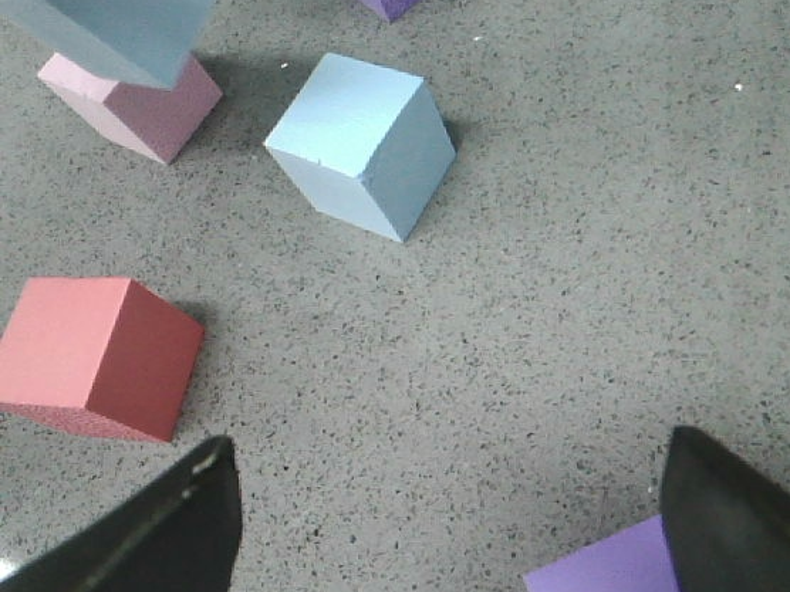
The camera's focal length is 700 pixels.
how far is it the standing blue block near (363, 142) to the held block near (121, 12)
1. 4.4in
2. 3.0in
1. 4.4in
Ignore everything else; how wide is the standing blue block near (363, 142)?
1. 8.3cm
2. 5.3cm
1. 8.3cm
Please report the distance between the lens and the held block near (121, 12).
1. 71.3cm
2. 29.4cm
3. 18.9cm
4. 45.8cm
2. 29.4cm
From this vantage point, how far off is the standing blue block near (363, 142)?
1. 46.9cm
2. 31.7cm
2. 31.7cm
